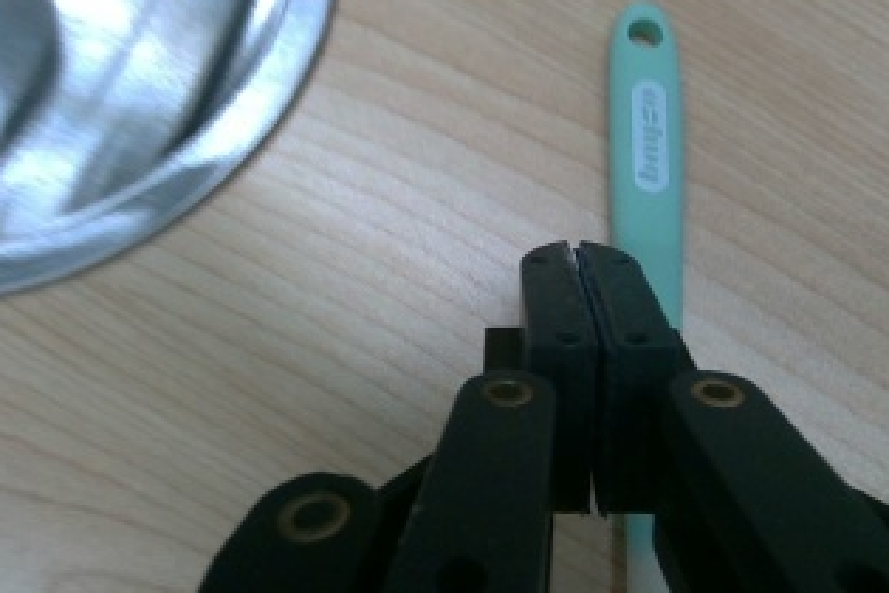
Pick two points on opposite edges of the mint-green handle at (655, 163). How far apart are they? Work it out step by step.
True size ≈ 1.4 cm
Endpoints: (613, 163), (681, 163)
Size in the image = 681 - 613 = 68 px
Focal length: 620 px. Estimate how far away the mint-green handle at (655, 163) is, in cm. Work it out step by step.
Distance from the camera = focal length · true size / size in the image = 620 · 1.4 / 68 = 12.8 cm
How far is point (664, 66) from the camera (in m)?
0.13
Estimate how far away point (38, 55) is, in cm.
12.7
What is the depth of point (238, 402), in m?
0.11
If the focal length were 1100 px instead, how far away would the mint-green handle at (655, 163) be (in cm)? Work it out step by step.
Distance from the camera = focal length · true size / size in the image = 1100 · 1.4 / 68 = 22.6 cm
